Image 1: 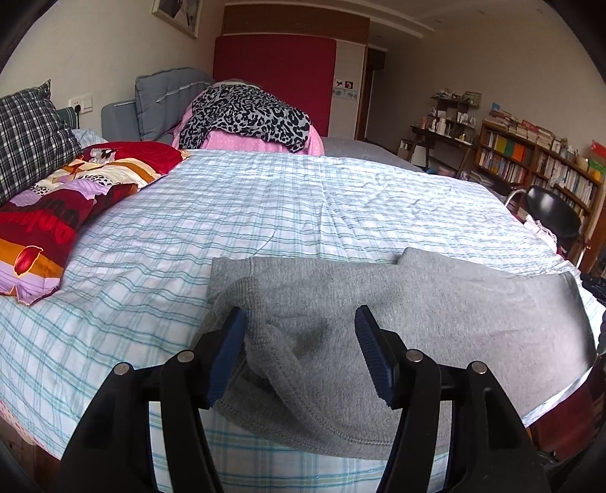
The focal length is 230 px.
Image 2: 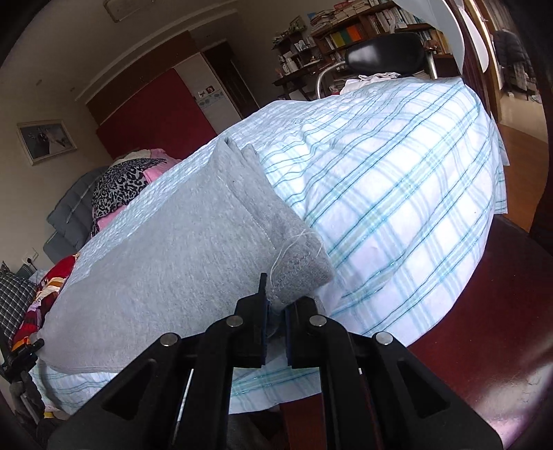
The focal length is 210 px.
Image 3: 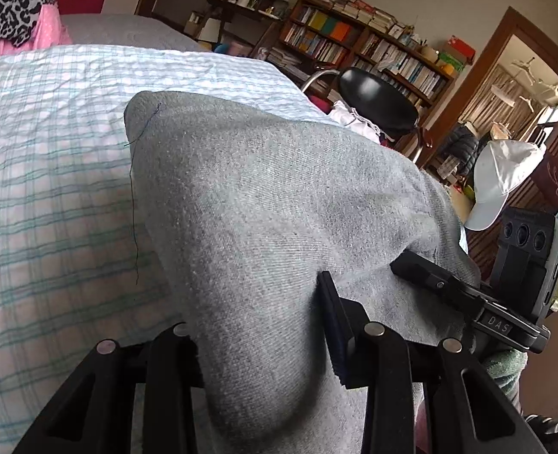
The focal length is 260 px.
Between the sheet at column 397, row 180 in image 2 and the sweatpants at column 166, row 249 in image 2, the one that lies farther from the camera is the sweatpants.
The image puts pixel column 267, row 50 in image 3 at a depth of 224 centimetres.
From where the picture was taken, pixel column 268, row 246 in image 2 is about 13 centimetres away.
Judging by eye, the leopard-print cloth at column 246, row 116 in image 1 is 97 centimetres from the camera.
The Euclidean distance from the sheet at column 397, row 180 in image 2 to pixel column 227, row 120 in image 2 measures 413 centimetres.
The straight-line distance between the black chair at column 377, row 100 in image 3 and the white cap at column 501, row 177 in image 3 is 84 centimetres.
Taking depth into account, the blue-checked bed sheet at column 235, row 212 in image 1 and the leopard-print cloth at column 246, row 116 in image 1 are 81 centimetres apart.
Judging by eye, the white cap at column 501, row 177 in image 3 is 43 centimetres from the camera.
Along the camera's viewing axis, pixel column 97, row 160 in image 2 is 238 centimetres out.
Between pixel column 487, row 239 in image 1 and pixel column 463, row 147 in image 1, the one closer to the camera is pixel column 487, row 239 in image 1.
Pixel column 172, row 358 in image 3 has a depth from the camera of 6 centimetres.
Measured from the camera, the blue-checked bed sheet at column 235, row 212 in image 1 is 41 centimetres away.
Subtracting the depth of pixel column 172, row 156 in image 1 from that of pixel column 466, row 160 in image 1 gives 150 centimetres.
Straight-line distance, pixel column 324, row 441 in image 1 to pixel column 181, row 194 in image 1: 50 centimetres.
